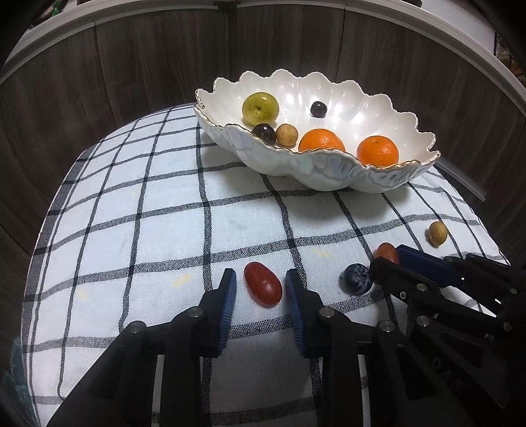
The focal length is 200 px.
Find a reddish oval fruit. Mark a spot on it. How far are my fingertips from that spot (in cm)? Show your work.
Where the fingertips would meet: pixel (259, 275), depth ~ 13.1 cm
Reddish oval fruit: pixel (263, 285), depth ~ 11.3 cm
Ahead = object depth - fingertip depth = 11.3 - 13.1 = -1.8 cm
Right of the fingertips ~ 0.2 cm
Down from the fingertips ~ 0.1 cm
Distance = sqrt(ahead**2 + right**2 + down**2) = sqrt((-1.8)**2 + 0.2**2 + 0.1**2) = 1.8 cm
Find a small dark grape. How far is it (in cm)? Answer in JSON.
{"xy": [263, 131], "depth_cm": 19.9}
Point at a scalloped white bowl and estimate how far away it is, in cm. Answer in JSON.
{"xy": [357, 114], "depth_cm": 26.2}
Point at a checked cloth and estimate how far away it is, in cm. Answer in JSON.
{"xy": [147, 221], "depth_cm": 15.3}
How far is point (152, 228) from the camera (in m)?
0.149
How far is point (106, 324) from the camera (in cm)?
9.5
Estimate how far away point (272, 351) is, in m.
0.098
